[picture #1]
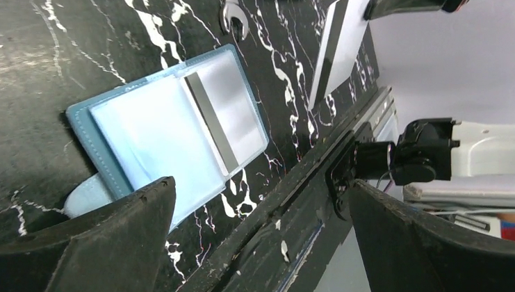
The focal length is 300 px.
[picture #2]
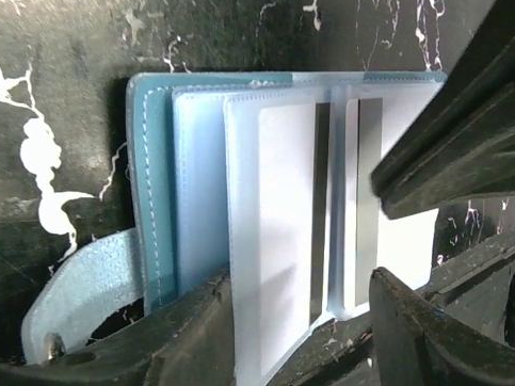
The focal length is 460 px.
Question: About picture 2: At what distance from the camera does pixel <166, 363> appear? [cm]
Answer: 7.4cm

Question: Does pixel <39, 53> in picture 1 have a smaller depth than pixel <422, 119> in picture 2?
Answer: no

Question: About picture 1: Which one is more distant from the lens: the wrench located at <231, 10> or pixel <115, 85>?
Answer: the wrench located at <231, 10>

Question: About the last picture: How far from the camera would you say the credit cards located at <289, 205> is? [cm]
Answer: 15.8cm

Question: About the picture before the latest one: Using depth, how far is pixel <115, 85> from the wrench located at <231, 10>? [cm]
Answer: 14.0cm

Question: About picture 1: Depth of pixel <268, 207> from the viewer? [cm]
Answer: 32.1cm

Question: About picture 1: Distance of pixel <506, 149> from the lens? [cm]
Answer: 34.9cm

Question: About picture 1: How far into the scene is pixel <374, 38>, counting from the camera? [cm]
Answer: 65.4cm

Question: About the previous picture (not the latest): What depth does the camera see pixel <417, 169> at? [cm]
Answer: 39.8cm

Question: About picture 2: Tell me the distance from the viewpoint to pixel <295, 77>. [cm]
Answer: 15.7cm

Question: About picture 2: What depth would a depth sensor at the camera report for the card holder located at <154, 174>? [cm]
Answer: 12.6cm

